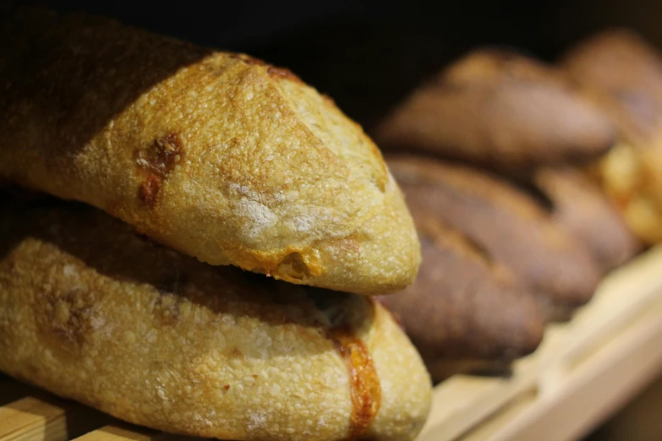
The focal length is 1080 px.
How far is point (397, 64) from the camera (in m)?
0.64
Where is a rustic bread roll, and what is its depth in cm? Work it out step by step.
Pixel: (499, 115)
Edges: (385, 118), (609, 122)
Span in pixels = √((609 - 385)² + (122 - 118)²) = 224 px
Real span ≈ 13.0 cm
Depth = focal length × real span / span in pixels = 1080 × 13.0 / 224 = 62.7 cm
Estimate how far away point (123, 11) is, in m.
0.58
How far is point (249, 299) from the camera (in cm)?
43.6
